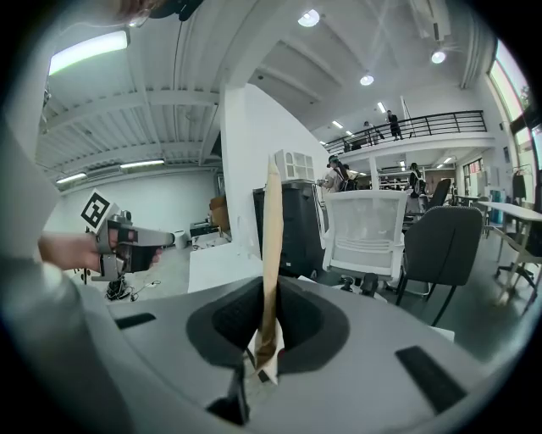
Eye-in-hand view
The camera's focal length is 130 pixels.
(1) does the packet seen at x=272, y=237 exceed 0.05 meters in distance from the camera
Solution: Yes.
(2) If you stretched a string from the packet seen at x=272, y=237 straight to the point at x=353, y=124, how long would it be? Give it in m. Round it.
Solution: 7.1 meters.
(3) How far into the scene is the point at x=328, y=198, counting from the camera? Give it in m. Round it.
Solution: 0.7 meters.
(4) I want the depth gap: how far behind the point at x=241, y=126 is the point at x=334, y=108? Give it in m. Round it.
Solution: 3.1 meters.
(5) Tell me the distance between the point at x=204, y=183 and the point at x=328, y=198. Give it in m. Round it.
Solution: 4.5 meters.
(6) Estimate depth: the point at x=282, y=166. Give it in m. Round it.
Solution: 2.5 meters.
